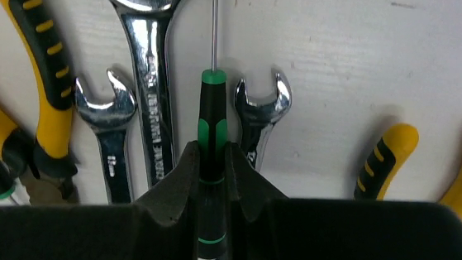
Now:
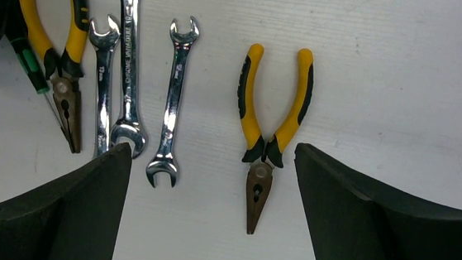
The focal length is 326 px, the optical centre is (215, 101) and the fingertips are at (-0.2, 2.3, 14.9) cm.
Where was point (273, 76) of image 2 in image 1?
[415, 159]
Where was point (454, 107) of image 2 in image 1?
out of view
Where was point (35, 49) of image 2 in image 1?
out of view
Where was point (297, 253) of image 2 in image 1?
out of view
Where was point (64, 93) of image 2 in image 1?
[49, 200]
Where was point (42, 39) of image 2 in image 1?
out of view
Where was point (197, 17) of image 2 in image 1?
[285, 69]
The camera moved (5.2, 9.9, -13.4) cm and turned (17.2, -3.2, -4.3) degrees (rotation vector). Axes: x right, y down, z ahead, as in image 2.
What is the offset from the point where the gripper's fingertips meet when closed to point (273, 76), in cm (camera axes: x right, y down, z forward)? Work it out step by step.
Match in image 1: (415, 159)
Lens distortion: small
Corrected for the turn = (415, 159) rotated by (-17.2, 3.2, 4.3) degrees = (457, 293)
Shift in y = 293 − 76 = 217 px
Pixels from centre = 293 − 101 = 192 px
Depth = (focal length × move down − pixels from centre × move ahead) ÷ shift = (326 × 9.9 − 192 × (-13.4)) ÷ 217 = (3227.4 − (-2572.8)) ÷ 217 = 5800.2 ÷ 217 = 26.7 cm
Right of the camera = (x − centre x) × depth ÷ focal length = (273 − 215) × 26.7 ÷ 326 = 4.8 cm
Down from the camera = (y − centre y) × depth ÷ focal length = (76 − 101) × 26.7 ÷ 326 = -2.0 cm
Offset = (right, down, depth) − fingertips = (4.8, -2.0, 26.7) − (-0.2, 2.3, 14.9) = (5.0, -4.3, 11.8) cm
Between the fingers? no
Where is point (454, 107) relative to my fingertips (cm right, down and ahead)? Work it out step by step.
Match in image 1: out of view, so can't triangulate
Depth by eye ≈ 25.0 cm
Right of the camera ≈ 18.6 cm
Down from the camera ≈ 0.4 cm
Offset = (right, down, depth) − fingertips = (18.6, 0.4, 25.0) − (-0.2, 2.3, 14.9) = (18.8, -1.9, 10.1) cm
Between the fingers? no
